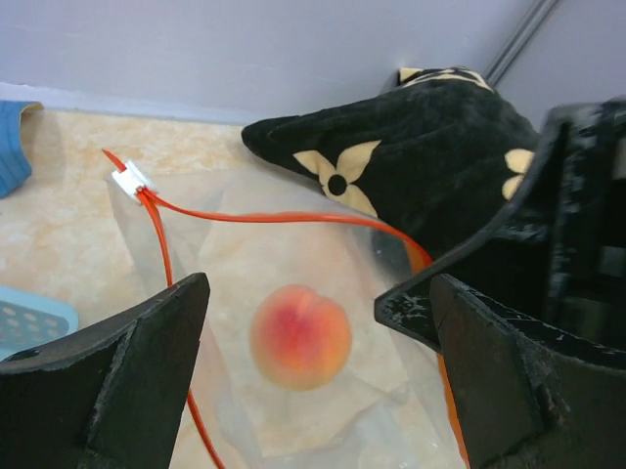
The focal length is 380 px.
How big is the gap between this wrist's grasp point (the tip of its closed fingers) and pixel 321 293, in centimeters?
33.6

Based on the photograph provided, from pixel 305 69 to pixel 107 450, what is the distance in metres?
0.660

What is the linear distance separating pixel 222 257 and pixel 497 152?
353 millimetres

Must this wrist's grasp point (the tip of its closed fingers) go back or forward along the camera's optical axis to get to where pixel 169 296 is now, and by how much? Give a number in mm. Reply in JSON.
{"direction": "back", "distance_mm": 31}

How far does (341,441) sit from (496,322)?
33.3 centimetres

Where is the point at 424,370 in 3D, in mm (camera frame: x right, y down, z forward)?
(130, 165, 462)

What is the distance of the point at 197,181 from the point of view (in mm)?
529

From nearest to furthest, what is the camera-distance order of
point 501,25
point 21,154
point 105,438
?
point 105,438, point 21,154, point 501,25

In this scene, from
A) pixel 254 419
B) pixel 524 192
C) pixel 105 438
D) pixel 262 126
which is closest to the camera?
pixel 105 438

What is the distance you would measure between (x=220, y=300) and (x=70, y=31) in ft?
1.318

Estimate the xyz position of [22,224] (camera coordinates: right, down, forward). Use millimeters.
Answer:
(-313, -12, 399)

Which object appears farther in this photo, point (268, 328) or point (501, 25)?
point (501, 25)

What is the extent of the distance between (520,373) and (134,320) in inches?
3.64

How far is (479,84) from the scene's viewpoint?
54.7 centimetres

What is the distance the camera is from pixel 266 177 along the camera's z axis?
58.5 cm

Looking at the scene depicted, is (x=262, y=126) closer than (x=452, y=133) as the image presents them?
No

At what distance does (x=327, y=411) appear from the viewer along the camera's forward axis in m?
0.388

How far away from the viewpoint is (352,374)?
0.425 metres

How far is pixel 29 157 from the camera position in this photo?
1.495 ft

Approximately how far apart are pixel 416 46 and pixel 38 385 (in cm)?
76.6

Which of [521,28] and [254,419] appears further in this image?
[521,28]

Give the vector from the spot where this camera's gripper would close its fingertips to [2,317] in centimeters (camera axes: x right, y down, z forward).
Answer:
(-23.9, 4.3, 13.6)

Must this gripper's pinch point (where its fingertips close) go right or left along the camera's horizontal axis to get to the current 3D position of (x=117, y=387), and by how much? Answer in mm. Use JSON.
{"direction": "left", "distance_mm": 46}

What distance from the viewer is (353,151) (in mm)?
502

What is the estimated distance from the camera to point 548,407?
0.073m

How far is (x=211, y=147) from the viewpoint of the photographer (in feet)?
1.924

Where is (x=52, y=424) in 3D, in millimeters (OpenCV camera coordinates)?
(-45, 32, 64)
